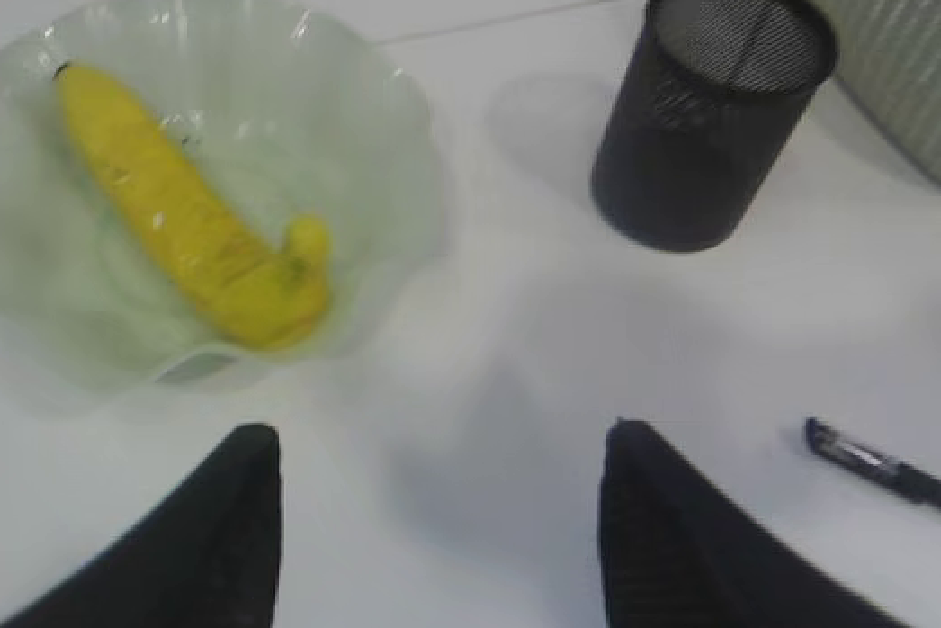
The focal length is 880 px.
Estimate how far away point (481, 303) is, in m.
0.409
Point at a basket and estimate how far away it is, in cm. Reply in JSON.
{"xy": [913, 13], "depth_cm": 44.3}
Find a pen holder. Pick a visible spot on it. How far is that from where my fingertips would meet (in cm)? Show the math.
Where the fingertips would meet: pixel (443, 486), depth ~ 12.0 cm
Pen holder: pixel (711, 105), depth ~ 37.1 cm
Forward = object depth - fingertip depth = 37.1 - 12.0 = 25.1 cm
Right of the fingertips ~ 11.6 cm
Down from the fingertips ~ -9.3 cm
Total distance = sqrt(forward**2 + right**2 + down**2) = sqrt(25.1**2 + 11.6**2 + (-9.3)**2) = 29.2 cm
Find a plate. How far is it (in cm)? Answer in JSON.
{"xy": [389, 119], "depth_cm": 41.7}
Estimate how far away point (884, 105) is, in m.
0.480
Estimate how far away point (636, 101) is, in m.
0.398
